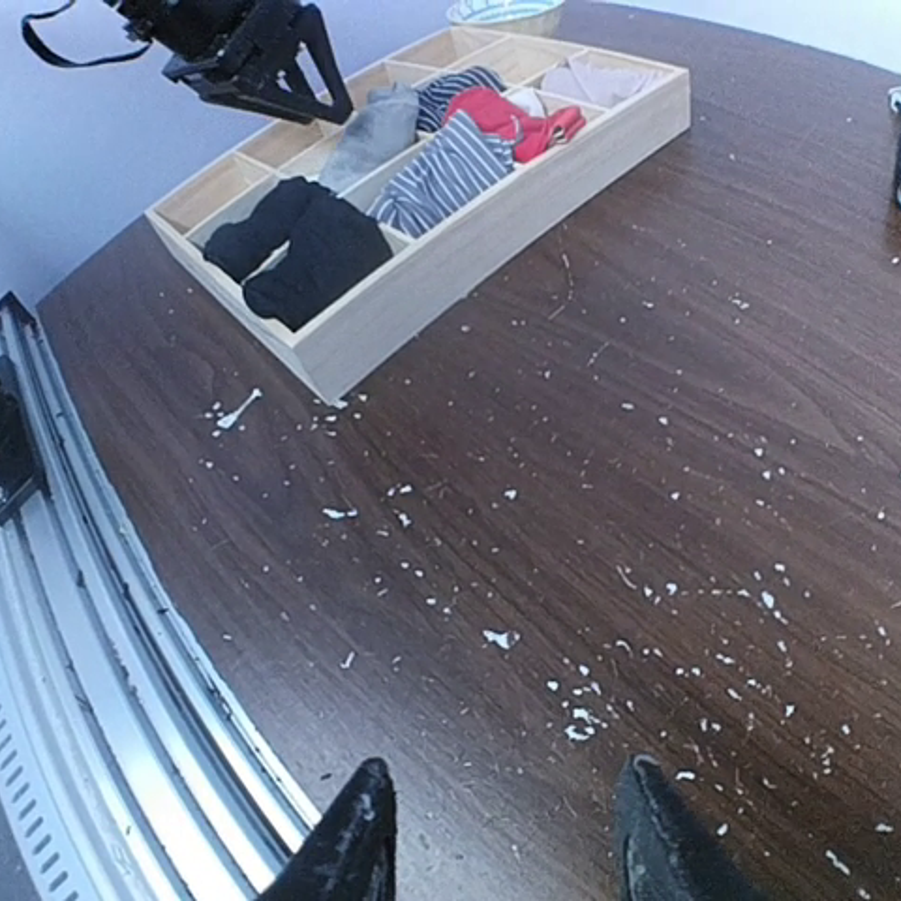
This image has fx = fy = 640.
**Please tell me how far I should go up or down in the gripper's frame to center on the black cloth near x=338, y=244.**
2.3 in up

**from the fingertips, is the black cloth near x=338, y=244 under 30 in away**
Yes

